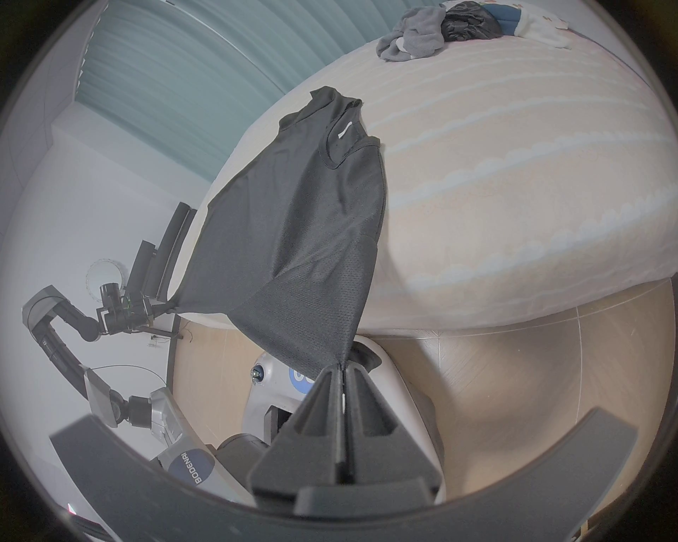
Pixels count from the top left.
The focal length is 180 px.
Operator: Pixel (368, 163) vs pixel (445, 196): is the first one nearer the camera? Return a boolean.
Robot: False
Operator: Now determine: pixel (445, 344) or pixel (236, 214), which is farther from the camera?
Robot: Pixel (445, 344)
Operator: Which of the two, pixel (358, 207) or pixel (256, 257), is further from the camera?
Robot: Pixel (256, 257)
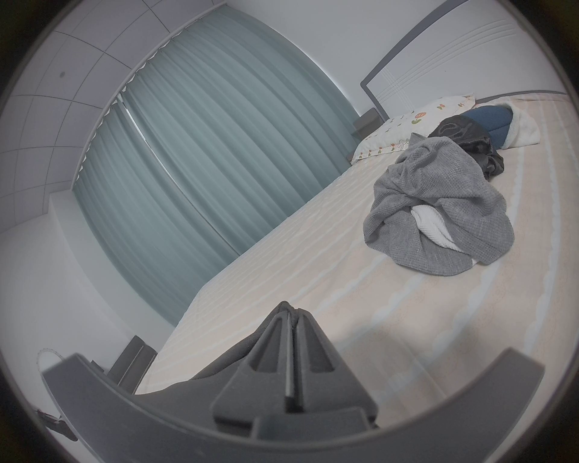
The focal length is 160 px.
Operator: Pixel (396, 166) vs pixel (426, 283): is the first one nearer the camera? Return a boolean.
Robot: False
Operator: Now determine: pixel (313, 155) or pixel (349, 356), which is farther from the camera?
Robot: Pixel (313, 155)
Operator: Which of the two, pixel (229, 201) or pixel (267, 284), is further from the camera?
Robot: Pixel (229, 201)
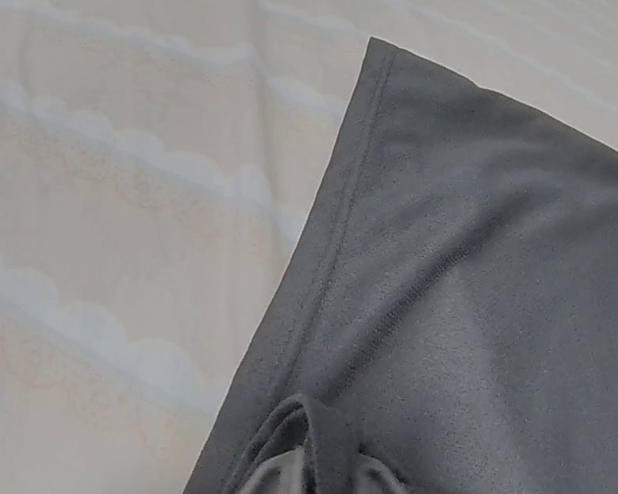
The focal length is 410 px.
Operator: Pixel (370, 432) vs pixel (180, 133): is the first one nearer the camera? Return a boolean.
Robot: True
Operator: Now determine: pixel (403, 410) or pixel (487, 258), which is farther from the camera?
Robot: Pixel (487, 258)
